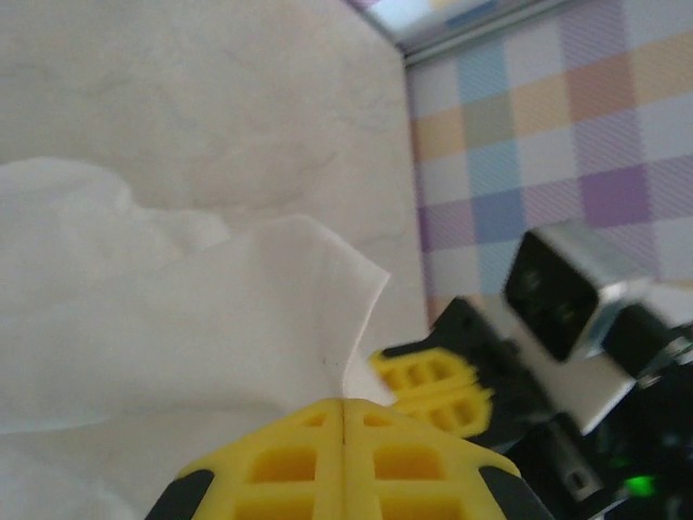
Q: I want to know how far the surface at 420,351 is from the camera. Roughly is fine.
A: 18 cm
Q: I'd like to know how much farther the surface at 362,65 is than the surface at 97,203 from where the camera is. Roughly is fine.
A: 35 cm
Q: What is the depth value of the surface at 214,172? Roughly is fine.
A: 39 cm
Q: Camera distance of the surface at 514,358? Roughly is fine.
A: 19 cm
Q: If I'm looking through this camera, how far away is the surface at 364,419? Roughly is fine.
A: 8 cm
Q: Can you measure the surface at 612,276 to the surface at 514,358? Roughly is fine.
A: 6 cm
Q: What's the camera's distance to the surface at 612,276? Roughly is fine.
A: 14 cm
